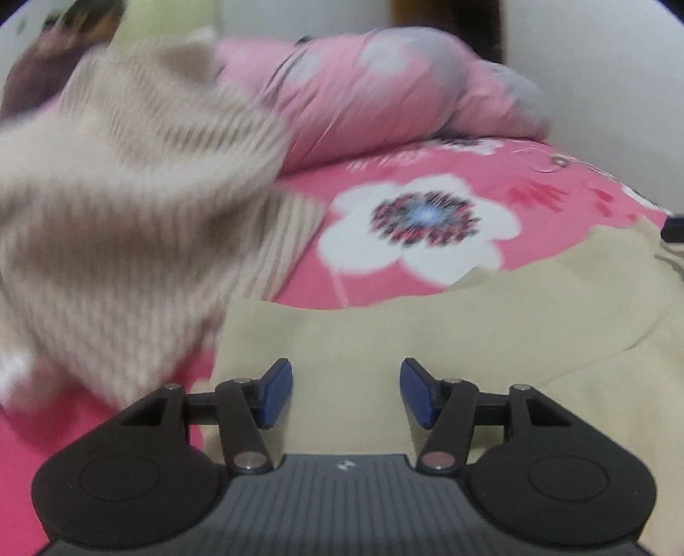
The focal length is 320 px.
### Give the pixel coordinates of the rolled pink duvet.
(376, 94)

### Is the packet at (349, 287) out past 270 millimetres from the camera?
not in the image

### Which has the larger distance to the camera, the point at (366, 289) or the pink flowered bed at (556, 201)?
the pink flowered bed at (556, 201)

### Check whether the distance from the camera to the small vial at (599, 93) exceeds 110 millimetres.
not in the image

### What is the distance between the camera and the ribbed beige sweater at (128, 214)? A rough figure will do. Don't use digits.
one hundred sixty-two millimetres

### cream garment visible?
yep

